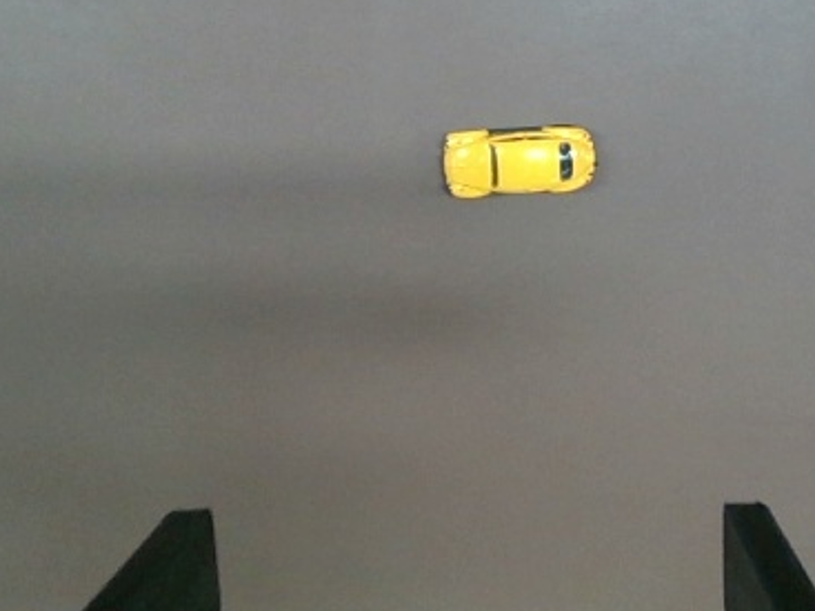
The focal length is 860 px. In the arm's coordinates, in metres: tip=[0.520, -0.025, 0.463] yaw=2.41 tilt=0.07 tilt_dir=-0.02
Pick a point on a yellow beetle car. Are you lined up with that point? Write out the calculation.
Yellow beetle car: at (551, 158)
Where the gripper would land: (541, 190)
Gap right in the image ≈ 0.008 m
Gap up in the image ≈ 0.022 m
Image right, in the arm's axes = (cos(yaw), sin(yaw)) = (cos(2.41), sin(2.41)) = (-0.744, 0.668)
Image up, in the arm's axes = (-sin(yaw), cos(yaw)) = (-0.668, -0.744)
Move = gap right · image right + gap up · image up = 0.008 · (-0.744, 0.668) + 0.022 · (-0.668, -0.744) = (-0.021, -0.011) m
Target = tip + move = (0.520, -0.025) + (-0.021, -0.011) = (0.499, -0.036) m
Length of the move = √((-0.021)² + (-0.011)²) = 0.024 m
Lined up (within 0.02 m)? 0.024 ≥ 0.02, so no
